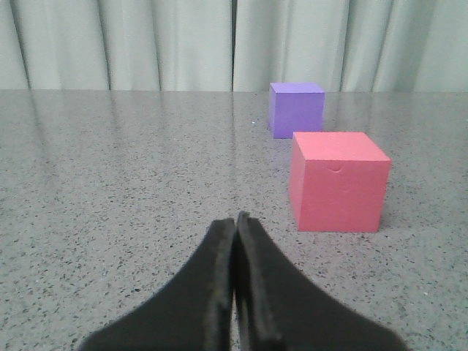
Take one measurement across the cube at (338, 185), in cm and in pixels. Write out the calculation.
Actual size: about 8.0 cm
Edge pixels: (337, 231), (341, 132)
Apparent size = sqrt((341 - 337)^2 + (231 - 132)^2) = 99 px
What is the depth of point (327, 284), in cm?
22.0
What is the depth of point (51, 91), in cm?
69.0
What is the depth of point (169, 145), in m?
0.436
